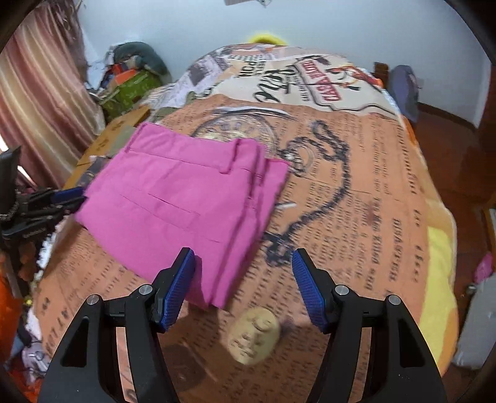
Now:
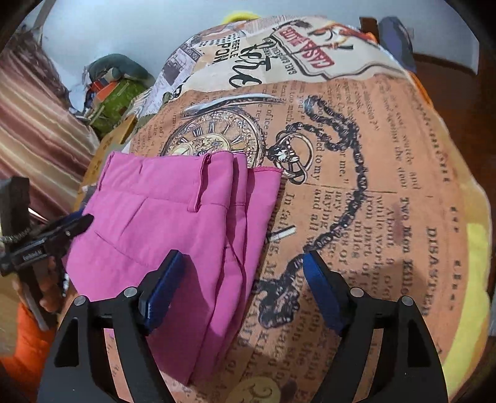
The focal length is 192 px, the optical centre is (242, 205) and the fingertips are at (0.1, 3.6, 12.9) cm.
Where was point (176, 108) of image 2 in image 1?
[207, 105]
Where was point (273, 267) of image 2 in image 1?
[277, 225]
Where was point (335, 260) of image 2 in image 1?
[323, 229]
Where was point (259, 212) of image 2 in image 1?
[271, 186]
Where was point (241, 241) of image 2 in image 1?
[257, 201]
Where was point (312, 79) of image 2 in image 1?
[321, 108]
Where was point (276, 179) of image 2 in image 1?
[285, 168]
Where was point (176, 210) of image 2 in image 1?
[209, 171]
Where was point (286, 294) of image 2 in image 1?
[287, 244]
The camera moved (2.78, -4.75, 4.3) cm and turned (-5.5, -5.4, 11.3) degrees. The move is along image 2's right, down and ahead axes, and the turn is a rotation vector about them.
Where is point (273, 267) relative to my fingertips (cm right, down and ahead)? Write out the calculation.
In image 1: (277, 225)
Lens distortion: small
With the camera's turn undone = (277, 225) rotated by (5.5, 5.4, -11.3) degrees = (297, 198)
Parallax in y = 198 − 267 = -69 px
Pixels from centre = 198 − 205 = -7 px
Depth = (focal length × move down − pixels from centre × move ahead) ÷ parallax = (192 × (-4.75) − (-7) × 4.3) ÷ (-69) = (-912 − (-30.1)) ÷ (-69) = -881.9 ÷ (-69) = 12.8 cm
Right of the camera ≈ 2.2 cm
Down from the camera ≈ 4.3 cm
Offset = (right, down, depth) − fingertips = (2.2, 4.3, 12.8) − (0.1, 3.6, 12.9) = (2.1, 0.7, -0.1) cm
If I closed now, would that point be between the fingertips? maybe
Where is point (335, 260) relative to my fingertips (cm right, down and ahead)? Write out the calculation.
In image 1: (323, 229)
Lens distortion: too large to triangulate
Depth by eye ≈ 11.3 cm
Right of the camera ≈ 6.2 cm
Down from the camera ≈ 3.6 cm
Offset = (right, down, depth) − fingertips = (6.2, 3.6, 11.3) − (0.1, 3.6, 12.9) = (6.1, 0.0, -1.6) cm
If I closed now, would that point be between the fingertips? no
